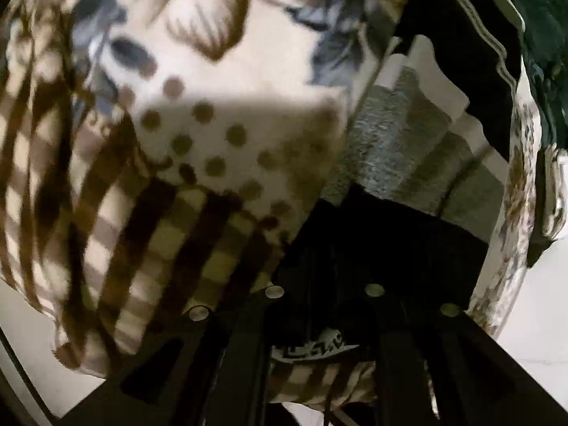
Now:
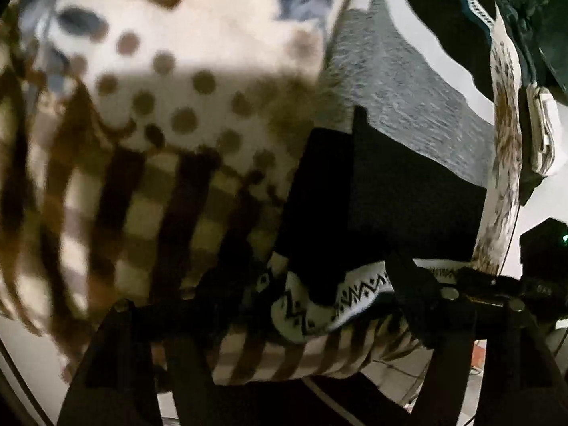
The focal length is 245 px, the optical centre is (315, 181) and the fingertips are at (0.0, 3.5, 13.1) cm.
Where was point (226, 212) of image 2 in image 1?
[238, 248]
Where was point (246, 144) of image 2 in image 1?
[266, 194]
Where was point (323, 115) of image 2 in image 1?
[338, 177]
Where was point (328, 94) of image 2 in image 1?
[346, 159]
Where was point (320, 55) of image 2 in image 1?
[343, 122]
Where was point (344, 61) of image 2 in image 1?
[364, 131]
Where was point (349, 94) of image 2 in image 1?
[365, 161]
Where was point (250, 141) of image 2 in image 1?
[270, 192]
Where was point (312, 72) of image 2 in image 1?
[333, 137]
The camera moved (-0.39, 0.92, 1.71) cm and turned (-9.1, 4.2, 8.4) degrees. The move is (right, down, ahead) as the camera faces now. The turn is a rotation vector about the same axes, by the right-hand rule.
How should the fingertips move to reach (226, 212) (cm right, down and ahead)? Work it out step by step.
Same point in image 1: (238, 248)
Lens distortion: small
Without the rotation = (238, 248) rotated by (9.1, -4.2, -8.4) degrees = (229, 220)
Parallax in y = 220 - 212 = 8 px, too small to triangulate
Estimated depth ≈ 11.6 cm
Right of the camera ≈ -4.5 cm
Down from the camera ≈ 1.5 cm
From the fingertips = (right, down, depth) - fingertips = (-4.5, 1.5, 11.6) - (0.0, 3.5, 13.1) = (-4.5, -2.0, -1.5) cm
Between the fingers? no
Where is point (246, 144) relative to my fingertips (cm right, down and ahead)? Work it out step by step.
Same point in image 1: (266, 194)
Lens distortion: too large to triangulate
Estimated depth ≈ 11.7 cm
Right of the camera = (x - centre x) · depth / focal length = (246 - 315) · 11.7 / 245 = -3.3 cm
Down from the camera = (y - centre y) · depth / focal length = (144 - 181) · 11.7 / 245 = -1.8 cm
From the fingertips = (right, down, depth) - fingertips = (-3.3, -1.8, 11.7) - (0.0, 3.5, 13.1) = (-3.3, -5.3, -1.4) cm
Between the fingers? no
